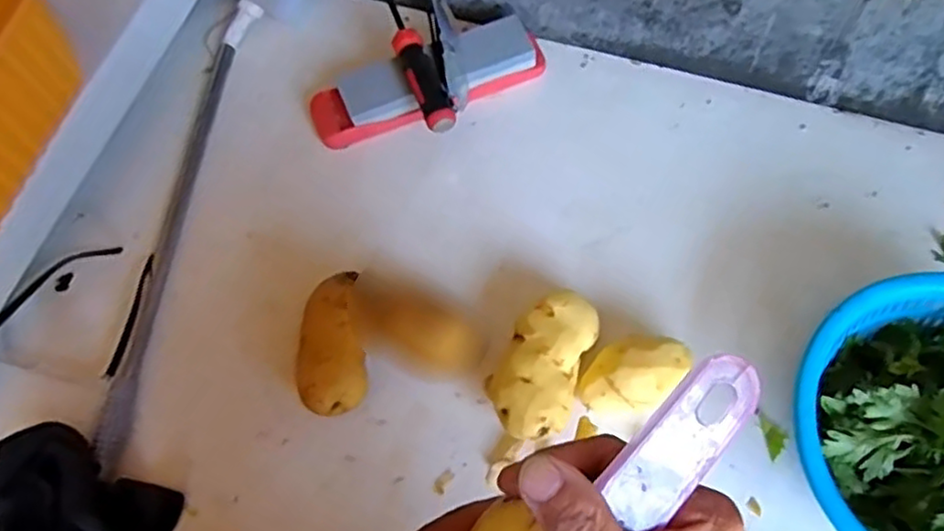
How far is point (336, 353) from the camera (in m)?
0.566
